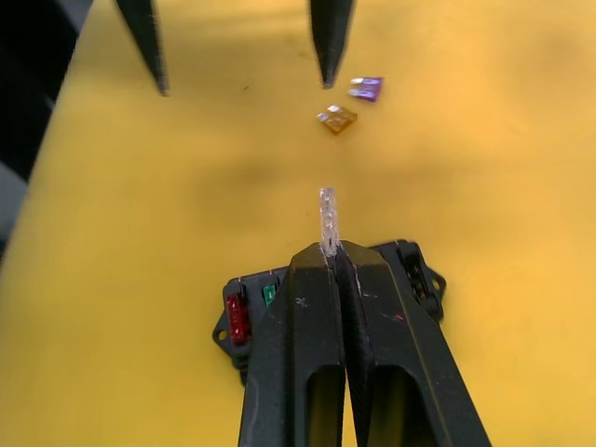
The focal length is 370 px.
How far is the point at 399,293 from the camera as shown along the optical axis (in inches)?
2.80

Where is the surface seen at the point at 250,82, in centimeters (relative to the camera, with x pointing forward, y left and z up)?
(23.4, 3.0, 9.0)

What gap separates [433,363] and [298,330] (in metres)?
0.023

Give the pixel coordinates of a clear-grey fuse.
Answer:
[328, 217]

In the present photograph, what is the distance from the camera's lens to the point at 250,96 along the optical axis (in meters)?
0.229

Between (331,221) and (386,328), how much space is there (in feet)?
0.128

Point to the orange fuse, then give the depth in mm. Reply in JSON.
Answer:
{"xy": [338, 118], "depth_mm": 215}

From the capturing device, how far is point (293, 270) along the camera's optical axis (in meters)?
0.076

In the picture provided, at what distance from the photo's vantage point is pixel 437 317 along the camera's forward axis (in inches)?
6.08

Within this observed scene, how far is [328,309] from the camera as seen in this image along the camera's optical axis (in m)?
0.065

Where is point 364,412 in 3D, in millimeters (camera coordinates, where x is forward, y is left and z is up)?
(63, -12, -33)

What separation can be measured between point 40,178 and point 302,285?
22.9 cm

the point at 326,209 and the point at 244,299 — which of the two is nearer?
the point at 326,209

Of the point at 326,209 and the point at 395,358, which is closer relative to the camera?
the point at 395,358

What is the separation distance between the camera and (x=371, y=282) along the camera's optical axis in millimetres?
73

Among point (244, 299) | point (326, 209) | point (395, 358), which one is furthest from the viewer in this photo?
point (244, 299)

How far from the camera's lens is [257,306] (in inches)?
6.11

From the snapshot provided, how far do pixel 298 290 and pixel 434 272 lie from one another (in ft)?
0.371

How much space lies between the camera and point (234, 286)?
159mm
